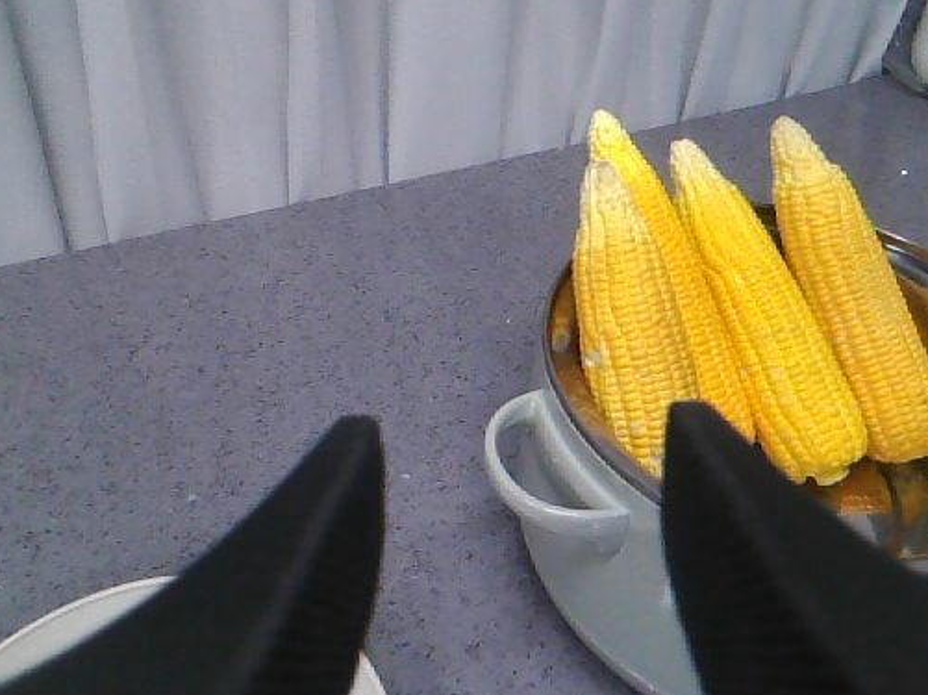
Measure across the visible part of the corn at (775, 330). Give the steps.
Physical size ≈ 16.1 cm
Endpoints: (723, 176), (828, 483)
Apparent size = √((828 - 723)² + (483 - 176)²) = 324 px
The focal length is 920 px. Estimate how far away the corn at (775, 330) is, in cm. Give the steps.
Distance from the camera = focal length · physical size / apparent size = 920 · 16.1 / 324 = 45.7 cm
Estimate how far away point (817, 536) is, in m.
0.086
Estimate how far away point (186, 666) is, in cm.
6.5
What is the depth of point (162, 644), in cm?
6.8
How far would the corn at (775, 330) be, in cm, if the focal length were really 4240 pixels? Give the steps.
Distance from the camera = focal length · physical size / apparent size = 4240 · 16.1 / 324 = 210.7 cm
